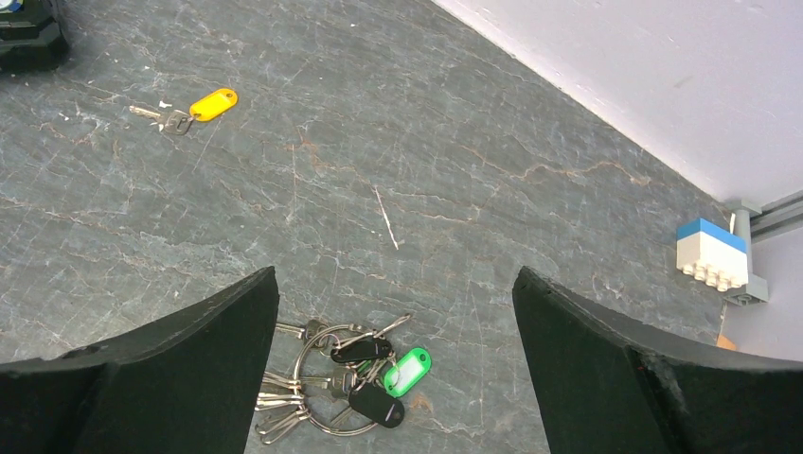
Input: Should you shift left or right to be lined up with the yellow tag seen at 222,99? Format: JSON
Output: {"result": "left"}
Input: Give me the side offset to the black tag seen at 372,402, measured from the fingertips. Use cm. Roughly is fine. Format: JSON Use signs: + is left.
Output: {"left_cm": 2}
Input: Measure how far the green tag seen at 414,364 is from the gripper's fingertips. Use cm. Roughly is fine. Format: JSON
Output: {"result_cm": 21}
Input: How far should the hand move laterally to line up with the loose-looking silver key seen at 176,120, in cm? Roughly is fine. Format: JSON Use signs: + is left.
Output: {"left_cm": 20}
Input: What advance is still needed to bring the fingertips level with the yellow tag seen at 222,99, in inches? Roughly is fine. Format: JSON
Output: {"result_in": 10}
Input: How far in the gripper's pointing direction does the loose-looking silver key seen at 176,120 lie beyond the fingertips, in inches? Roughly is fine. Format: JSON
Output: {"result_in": 9}
